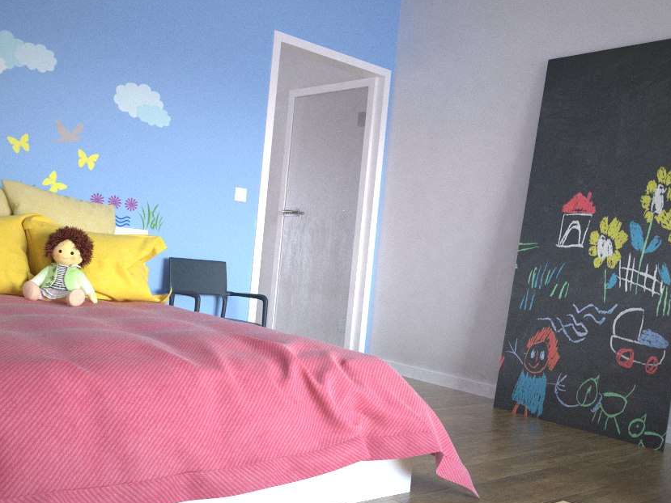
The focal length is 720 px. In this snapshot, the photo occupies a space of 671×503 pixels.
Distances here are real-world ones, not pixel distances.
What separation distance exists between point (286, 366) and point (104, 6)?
8.50 feet

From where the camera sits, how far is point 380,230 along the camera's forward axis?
517 centimetres

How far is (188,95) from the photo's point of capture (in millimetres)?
4123

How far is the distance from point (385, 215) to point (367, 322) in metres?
0.78

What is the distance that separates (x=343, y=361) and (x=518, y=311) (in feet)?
6.77

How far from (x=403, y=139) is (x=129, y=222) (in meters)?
2.07

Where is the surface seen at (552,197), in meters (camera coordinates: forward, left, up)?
(4.01, -1.20, 0.30)

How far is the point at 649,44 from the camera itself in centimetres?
375

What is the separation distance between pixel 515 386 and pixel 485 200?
3.93ft

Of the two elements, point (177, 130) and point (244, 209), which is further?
point (244, 209)

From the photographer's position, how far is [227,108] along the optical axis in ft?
14.1

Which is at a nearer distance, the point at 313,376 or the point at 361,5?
the point at 313,376

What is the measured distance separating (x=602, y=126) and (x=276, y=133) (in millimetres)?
3065

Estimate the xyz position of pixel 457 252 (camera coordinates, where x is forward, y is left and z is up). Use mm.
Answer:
(4618, -784, -9)

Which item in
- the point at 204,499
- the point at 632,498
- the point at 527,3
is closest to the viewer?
the point at 204,499

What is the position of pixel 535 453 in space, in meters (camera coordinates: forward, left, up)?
(3.04, -0.85, -0.86)

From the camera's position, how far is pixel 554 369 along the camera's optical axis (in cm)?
381

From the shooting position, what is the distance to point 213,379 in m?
1.88

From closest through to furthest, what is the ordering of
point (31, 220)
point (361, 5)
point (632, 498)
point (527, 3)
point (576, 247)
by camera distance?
point (632, 498)
point (31, 220)
point (576, 247)
point (527, 3)
point (361, 5)

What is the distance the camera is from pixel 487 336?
14.4 ft

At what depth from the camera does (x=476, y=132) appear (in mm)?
4587

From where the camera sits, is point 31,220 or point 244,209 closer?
point 31,220

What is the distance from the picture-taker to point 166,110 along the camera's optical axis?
4.03m
